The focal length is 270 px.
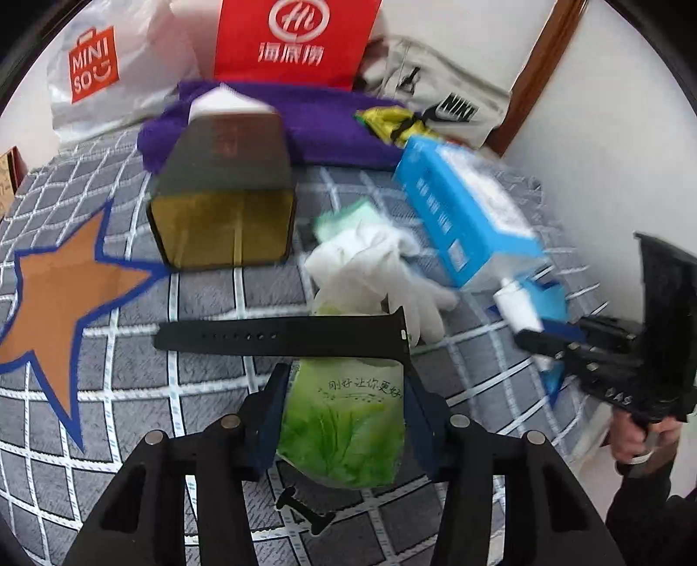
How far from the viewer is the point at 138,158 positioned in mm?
190

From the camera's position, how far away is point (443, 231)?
20.9cm

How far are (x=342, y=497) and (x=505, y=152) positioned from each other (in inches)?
34.57

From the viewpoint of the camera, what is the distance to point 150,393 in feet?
0.35

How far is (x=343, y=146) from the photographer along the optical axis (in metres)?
0.23

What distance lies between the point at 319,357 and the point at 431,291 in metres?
0.09

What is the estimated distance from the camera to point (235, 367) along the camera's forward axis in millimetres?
128

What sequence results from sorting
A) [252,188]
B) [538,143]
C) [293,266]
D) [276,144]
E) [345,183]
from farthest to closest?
[538,143]
[345,183]
[293,266]
[276,144]
[252,188]

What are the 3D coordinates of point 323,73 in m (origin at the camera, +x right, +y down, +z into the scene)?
(-0.033, -0.359, 0.304)

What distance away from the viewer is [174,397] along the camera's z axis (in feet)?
0.36

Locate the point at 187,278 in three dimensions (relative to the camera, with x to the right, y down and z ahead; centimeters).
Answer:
(-9.8, -1.5, 14.8)

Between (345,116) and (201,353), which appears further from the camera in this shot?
(345,116)

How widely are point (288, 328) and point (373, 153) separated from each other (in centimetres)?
21.1

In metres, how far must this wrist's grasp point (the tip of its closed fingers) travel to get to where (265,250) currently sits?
0.09

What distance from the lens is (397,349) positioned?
0.12 meters

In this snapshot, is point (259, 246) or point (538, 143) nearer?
point (259, 246)

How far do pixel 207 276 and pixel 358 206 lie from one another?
0.422 ft

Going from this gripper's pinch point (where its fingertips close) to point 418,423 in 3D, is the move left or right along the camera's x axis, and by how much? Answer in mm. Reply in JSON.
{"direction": "right", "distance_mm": 26}

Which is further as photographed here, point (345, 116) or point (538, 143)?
point (538, 143)

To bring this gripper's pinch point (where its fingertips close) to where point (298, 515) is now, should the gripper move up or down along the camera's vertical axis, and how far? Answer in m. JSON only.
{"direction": "down", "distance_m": 0.068}

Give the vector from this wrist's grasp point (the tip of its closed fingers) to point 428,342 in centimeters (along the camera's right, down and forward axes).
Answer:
(5.5, -0.8, 3.8)

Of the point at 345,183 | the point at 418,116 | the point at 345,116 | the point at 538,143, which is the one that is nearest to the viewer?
the point at 345,183

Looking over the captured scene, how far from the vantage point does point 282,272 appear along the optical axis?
0.553 ft

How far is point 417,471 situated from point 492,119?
0.63 meters

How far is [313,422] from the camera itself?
0.321ft

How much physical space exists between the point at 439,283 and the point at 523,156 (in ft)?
2.22

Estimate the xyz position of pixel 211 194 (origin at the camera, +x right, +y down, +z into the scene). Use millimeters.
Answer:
(-64, -52, 110)
